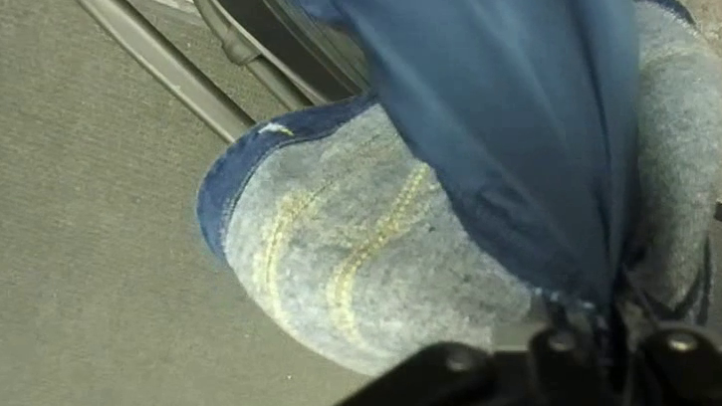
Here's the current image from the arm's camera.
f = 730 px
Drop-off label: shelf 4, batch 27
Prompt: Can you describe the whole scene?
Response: A piece of dark blue fabric is bunched together near black gripper parts at the bottom of the view. Behind it is a rounded grey surface with a blue edge and two yellowish lines. Metal tubes are visible at the top left, and a plain grey-brown surface fills the background.

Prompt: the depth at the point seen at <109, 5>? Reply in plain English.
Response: From the look of it, the point seen at <109, 5> is 2.0 feet from the camera.

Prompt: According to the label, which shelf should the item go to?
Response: The item should go to shelf 4.

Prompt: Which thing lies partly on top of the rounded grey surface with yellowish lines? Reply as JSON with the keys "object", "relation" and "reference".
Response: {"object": "blue fabric", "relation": "on", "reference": "rounded grey surface with yellowish lines"}

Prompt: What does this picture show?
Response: It shows a close view of blue cloth hanging over a rounded grey fabric-like surface, with black gripper parts at the bottom edge.

